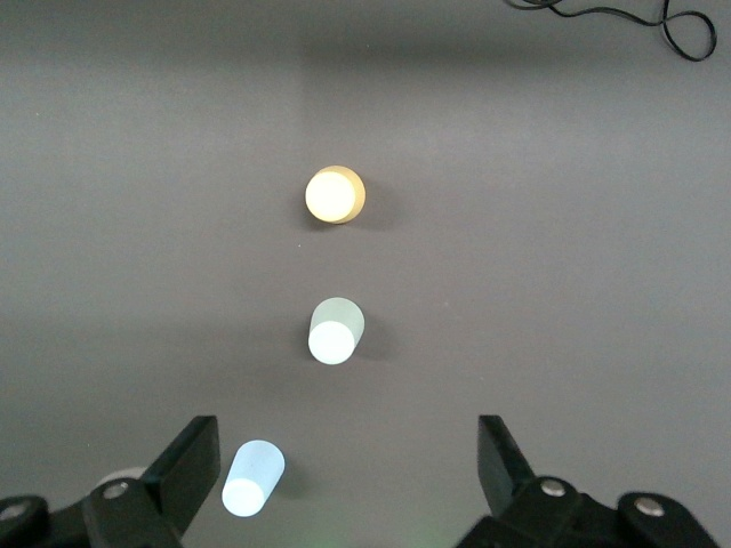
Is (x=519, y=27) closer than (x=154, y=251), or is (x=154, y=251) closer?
(x=519, y=27)

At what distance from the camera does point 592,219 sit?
1.949 ft

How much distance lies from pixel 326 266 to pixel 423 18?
34.3cm

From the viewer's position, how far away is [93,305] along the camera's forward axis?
2.070ft

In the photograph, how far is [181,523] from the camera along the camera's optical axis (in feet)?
0.40

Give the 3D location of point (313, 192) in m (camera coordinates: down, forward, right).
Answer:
(-0.096, 0.511, -0.064)

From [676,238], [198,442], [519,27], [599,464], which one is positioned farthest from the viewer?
[599,464]

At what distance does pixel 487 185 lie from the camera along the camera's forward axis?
0.59m

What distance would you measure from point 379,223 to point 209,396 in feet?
1.17

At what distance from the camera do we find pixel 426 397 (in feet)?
2.12

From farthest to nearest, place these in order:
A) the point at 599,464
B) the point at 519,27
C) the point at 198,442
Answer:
the point at 599,464, the point at 519,27, the point at 198,442

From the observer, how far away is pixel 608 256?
60.2 centimetres

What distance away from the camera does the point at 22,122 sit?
1.928 ft

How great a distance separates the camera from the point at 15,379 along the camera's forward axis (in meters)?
0.65

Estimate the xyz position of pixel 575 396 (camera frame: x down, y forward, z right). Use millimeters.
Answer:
(176, 639, 300)

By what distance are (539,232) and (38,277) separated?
0.71m

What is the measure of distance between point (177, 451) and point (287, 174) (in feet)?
1.66

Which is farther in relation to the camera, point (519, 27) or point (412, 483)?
point (412, 483)

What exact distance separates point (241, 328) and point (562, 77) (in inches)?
21.56

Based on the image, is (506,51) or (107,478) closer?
(506,51)

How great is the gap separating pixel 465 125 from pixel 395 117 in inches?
3.61

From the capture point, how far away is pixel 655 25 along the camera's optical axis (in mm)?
550

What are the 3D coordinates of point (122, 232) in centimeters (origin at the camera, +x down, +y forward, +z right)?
(-6.1, 61.2, -34.2)
